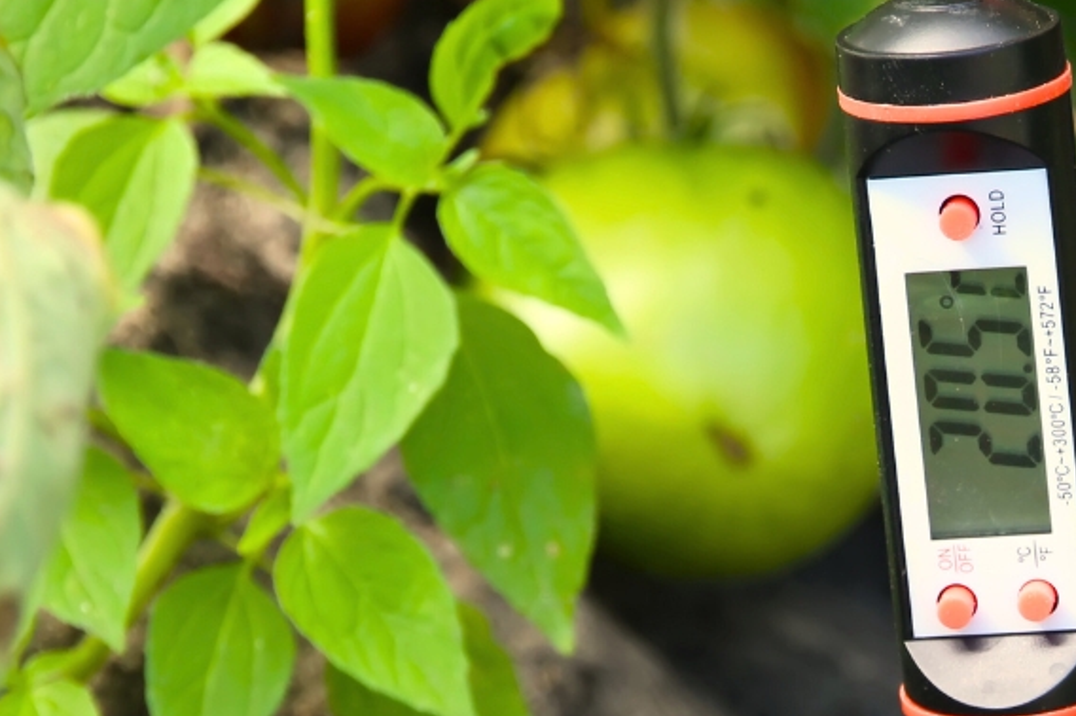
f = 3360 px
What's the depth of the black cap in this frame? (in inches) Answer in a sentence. Looking through the camera, the black cap is about 12.8 inches away.
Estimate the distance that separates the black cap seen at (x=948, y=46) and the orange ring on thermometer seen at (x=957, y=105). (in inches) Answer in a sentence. Between the black cap seen at (x=948, y=46) and the orange ring on thermometer seen at (x=957, y=105), the distance is 0.2 inches.
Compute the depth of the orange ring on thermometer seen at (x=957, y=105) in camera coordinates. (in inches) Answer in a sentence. The orange ring on thermometer seen at (x=957, y=105) appears at a camera distance of 12.8 inches.
